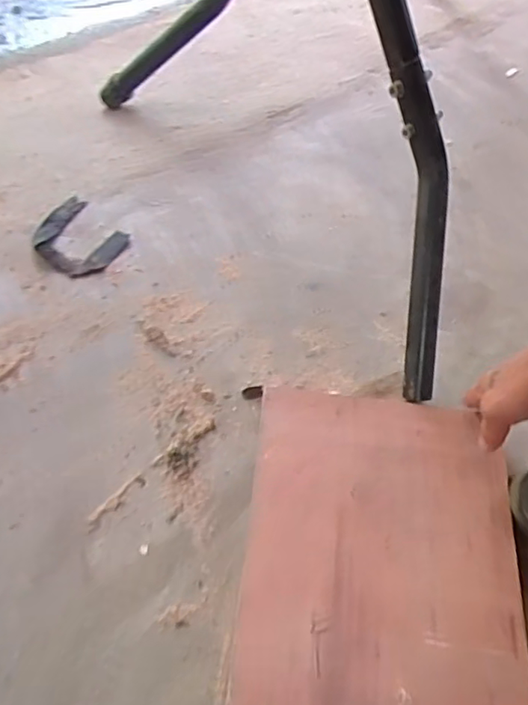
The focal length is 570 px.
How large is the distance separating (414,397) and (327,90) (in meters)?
0.56

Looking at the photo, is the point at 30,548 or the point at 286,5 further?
the point at 286,5

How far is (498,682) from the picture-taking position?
1.538 ft

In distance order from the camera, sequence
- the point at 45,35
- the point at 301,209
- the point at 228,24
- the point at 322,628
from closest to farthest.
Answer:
the point at 322,628
the point at 301,209
the point at 228,24
the point at 45,35

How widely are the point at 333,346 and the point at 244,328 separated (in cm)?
10.5

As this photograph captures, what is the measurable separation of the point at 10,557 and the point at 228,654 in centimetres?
20.9

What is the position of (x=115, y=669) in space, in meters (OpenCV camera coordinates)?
(-0.122, 0.261, 0.474)

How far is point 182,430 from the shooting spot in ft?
1.94

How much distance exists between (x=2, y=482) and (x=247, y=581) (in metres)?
0.25

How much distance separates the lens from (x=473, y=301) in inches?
27.91

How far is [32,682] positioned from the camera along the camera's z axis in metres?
0.46

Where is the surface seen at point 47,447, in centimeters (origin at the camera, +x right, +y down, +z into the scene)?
(-21.6, 9.5, 57.4)

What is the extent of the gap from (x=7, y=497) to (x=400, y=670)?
38.3cm

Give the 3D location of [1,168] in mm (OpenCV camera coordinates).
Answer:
(-363, -254, 793)

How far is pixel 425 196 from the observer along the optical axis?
0.57 metres

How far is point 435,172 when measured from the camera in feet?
1.85

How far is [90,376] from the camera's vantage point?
0.62 metres

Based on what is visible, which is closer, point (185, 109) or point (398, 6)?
point (398, 6)

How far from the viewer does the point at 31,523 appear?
532 mm

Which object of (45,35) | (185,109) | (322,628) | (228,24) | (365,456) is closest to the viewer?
(322,628)

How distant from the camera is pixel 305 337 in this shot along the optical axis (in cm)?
66.4

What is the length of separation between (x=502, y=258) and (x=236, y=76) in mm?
520

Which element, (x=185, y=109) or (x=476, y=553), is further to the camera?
(x=185, y=109)
